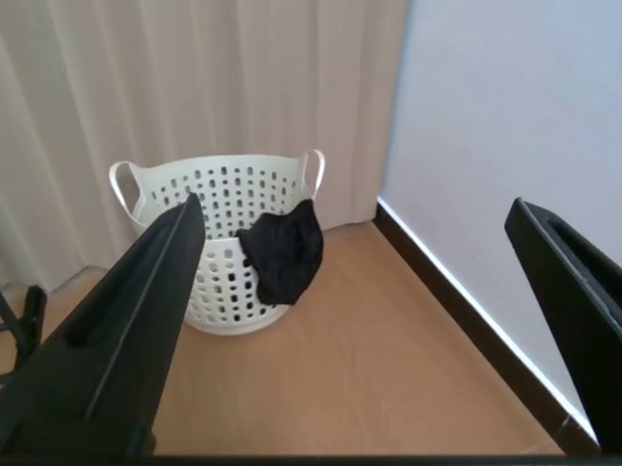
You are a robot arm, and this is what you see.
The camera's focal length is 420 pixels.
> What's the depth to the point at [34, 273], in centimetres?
Roughly 109.9 centimetres
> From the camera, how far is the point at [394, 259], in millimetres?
Roughly 1280 millimetres
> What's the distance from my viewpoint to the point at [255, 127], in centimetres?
Roughly 108.4 centimetres
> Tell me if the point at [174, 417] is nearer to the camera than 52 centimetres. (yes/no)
No
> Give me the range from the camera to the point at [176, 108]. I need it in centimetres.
Roughly 99.9 centimetres
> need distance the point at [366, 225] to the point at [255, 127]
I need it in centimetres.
Roughly 52.6 centimetres
